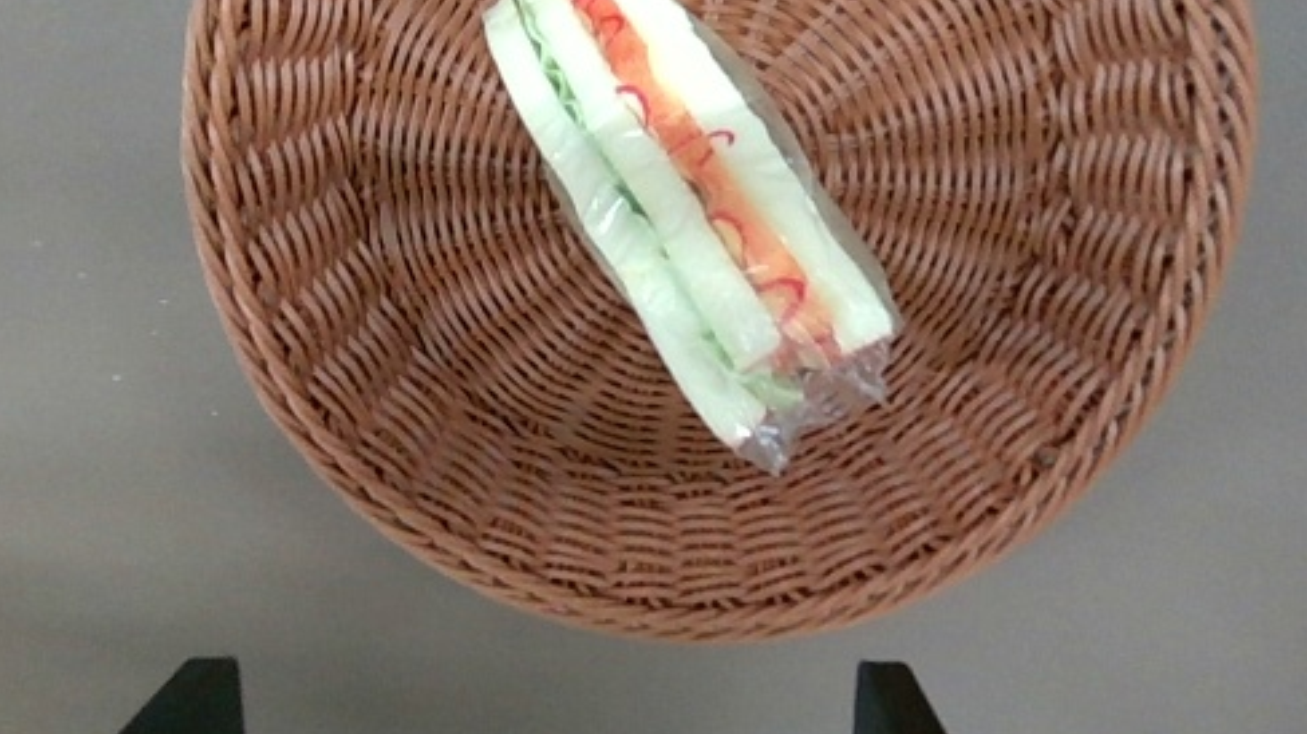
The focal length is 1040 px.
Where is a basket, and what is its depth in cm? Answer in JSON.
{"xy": [1032, 411], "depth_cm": 32.6}
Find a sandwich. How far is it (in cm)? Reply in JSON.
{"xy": [686, 196], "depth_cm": 24.0}
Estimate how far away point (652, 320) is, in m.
0.239
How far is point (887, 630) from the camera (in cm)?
39.9
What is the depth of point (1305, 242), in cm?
34.2
